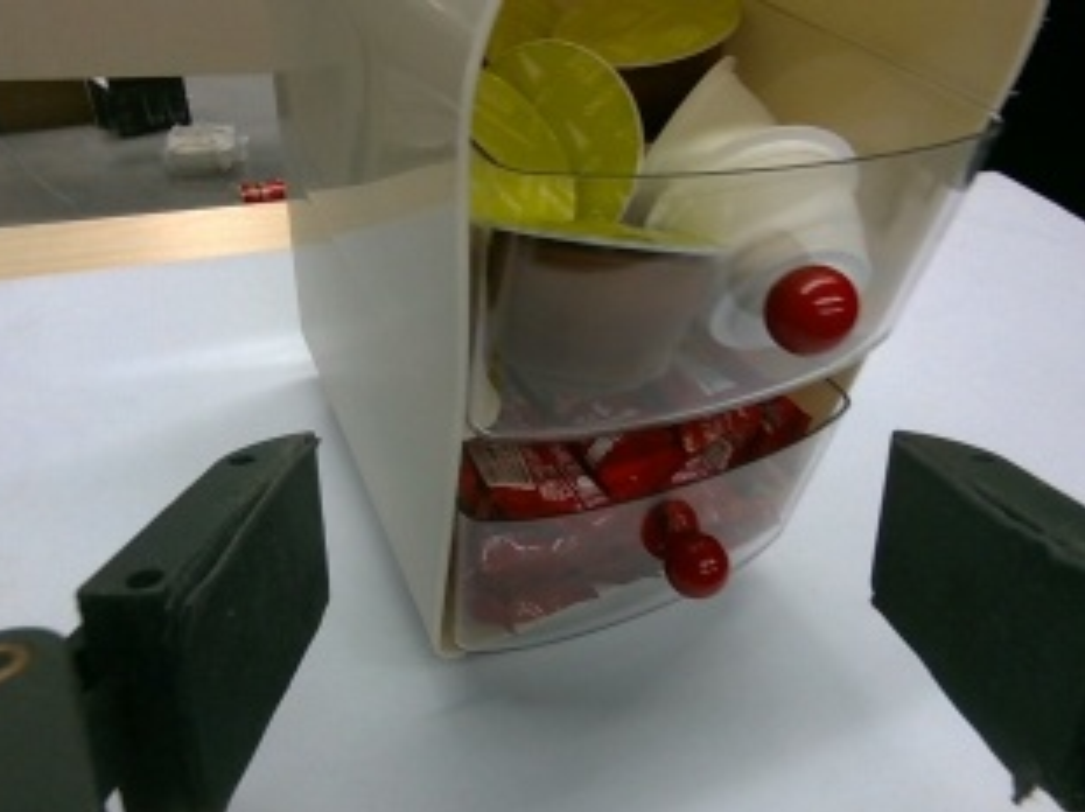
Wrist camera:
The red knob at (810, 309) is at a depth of 13.9 centimeters.
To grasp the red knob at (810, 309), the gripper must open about 1.7 centimeters.
